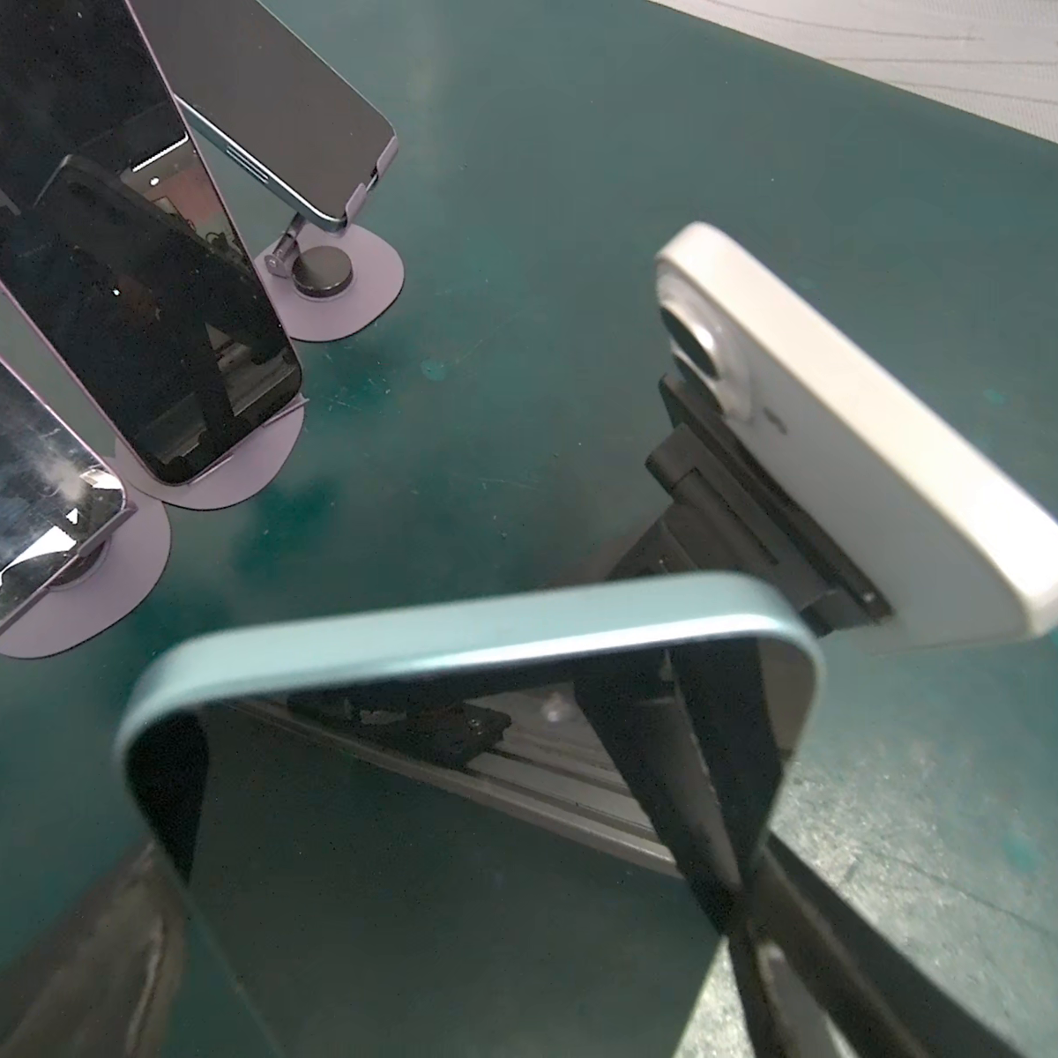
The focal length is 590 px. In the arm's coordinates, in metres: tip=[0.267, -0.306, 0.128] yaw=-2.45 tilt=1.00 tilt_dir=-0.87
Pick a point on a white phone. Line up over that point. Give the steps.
White phone: at (977, 567)
Where the gripper would land: (449, 867)
Gap right in the image ≈ 0.064 m
Gap up in the image ≈ 0.026 m
Image right, in the arm's axes = (cos(yaw), sin(yaw)) = (cos(-2.45), sin(-2.45)) = (-0.770, -0.638)
Image up, in the arm's axes = (-sin(yaw), cos(yaw)) = (0.638, -0.770)
Move = gap right × image right + gap up × image up = 0.064 × (-0.770, -0.638) + 0.026 × (0.638, -0.770) = (-0.033, -0.061) m
Goal = tip + move = (0.267, -0.306) + (-0.033, -0.061) = (0.234, -0.367) m
Distance to move = √((-0.033)² + (-0.061)²) = 0.069 m
Lined up already (within 0.02 m)? 0.069 ≥ 0.02, so no
